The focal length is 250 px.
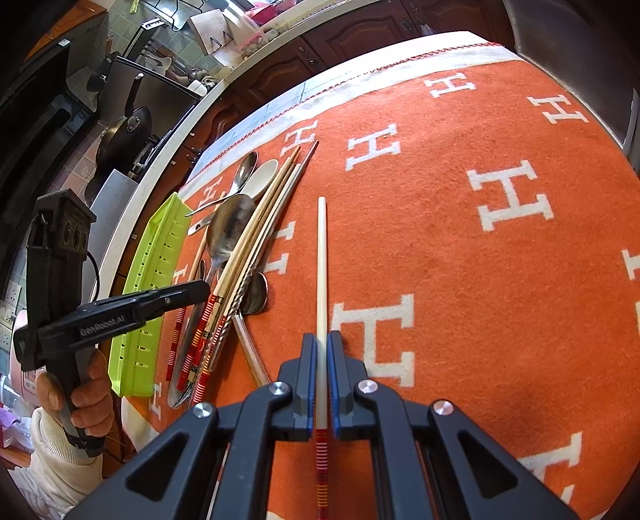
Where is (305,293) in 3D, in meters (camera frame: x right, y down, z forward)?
(-0.010, 0.011, 0.152)

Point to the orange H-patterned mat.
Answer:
(480,260)

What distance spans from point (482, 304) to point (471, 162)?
0.090m

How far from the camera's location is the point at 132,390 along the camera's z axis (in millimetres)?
199

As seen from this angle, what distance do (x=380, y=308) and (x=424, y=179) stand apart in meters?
0.086

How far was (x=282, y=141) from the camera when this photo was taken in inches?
10.37

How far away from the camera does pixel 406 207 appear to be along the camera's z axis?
0.445 ft

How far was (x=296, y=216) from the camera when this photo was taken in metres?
0.187

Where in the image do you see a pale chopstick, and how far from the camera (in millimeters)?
(321,256), 153 millimeters

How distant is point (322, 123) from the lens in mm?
232

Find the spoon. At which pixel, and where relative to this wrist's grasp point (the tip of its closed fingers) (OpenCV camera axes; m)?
[230, 228], offset (-0.082, -0.079, 0.077)

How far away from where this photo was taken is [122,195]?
432 millimetres

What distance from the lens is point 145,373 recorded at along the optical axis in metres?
0.223

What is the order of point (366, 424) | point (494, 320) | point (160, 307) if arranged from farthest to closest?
point (160, 307) > point (494, 320) > point (366, 424)

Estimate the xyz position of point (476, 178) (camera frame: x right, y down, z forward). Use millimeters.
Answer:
(92, -58, 115)

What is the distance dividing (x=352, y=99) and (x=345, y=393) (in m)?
0.285

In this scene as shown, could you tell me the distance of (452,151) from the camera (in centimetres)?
13.0

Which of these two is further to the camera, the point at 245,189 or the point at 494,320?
the point at 245,189

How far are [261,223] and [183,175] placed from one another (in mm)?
541

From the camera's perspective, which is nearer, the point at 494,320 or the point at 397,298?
the point at 494,320
